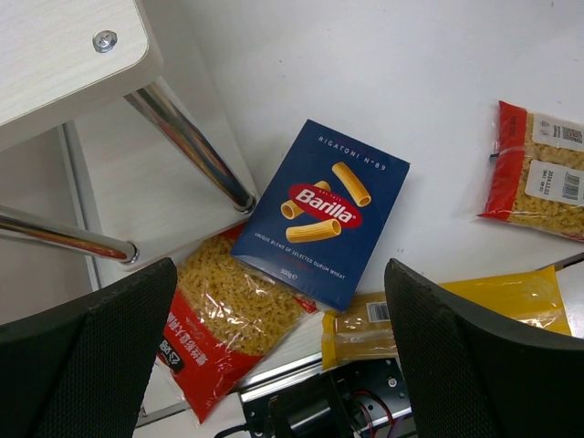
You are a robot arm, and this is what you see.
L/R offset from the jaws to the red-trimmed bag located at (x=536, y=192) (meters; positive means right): 0.292
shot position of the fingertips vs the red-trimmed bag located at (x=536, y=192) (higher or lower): lower
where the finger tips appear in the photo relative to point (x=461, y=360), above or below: above
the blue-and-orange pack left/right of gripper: right
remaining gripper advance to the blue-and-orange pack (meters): 0.159
